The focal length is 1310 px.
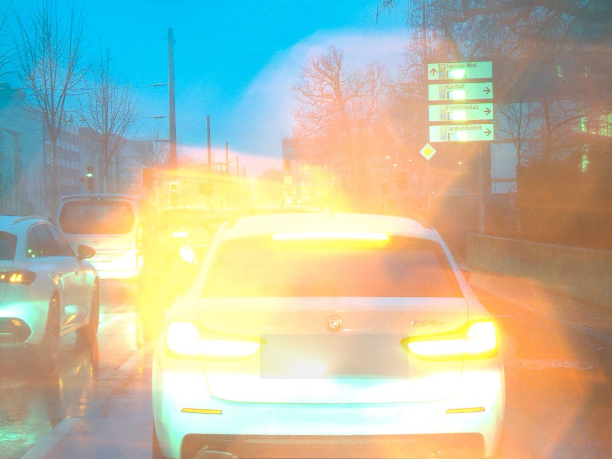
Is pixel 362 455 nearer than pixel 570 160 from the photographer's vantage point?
Yes

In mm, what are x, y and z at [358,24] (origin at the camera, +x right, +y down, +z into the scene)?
(1451, -5556, 35778)

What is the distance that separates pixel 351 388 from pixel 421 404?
0.33 meters

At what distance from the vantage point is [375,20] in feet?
117

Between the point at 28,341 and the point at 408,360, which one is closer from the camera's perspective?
the point at 408,360

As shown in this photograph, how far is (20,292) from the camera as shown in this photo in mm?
12025

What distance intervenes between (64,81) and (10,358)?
23.2m

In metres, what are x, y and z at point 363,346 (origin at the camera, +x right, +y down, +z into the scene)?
(0.27, 0.54, 6.13)

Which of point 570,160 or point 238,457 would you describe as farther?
point 570,160

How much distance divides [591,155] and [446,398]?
79.2 feet

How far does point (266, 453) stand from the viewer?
20.0 ft

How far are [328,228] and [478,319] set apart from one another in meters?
0.84

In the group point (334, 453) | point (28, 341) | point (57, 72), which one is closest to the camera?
point (334, 453)

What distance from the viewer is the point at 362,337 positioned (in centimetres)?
615

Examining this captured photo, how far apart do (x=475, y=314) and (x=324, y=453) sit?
3.17ft

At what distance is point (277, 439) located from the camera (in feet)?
20.0

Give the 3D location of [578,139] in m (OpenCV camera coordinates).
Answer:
(7.36, -2.41, 35.41)

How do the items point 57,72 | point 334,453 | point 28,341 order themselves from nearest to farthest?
point 334,453 < point 28,341 < point 57,72

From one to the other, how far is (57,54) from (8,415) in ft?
76.7

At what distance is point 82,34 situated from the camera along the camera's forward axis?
112ft

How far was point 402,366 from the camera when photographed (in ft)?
20.3

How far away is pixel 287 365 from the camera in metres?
5.98

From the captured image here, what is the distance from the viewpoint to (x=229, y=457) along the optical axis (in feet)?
20.0
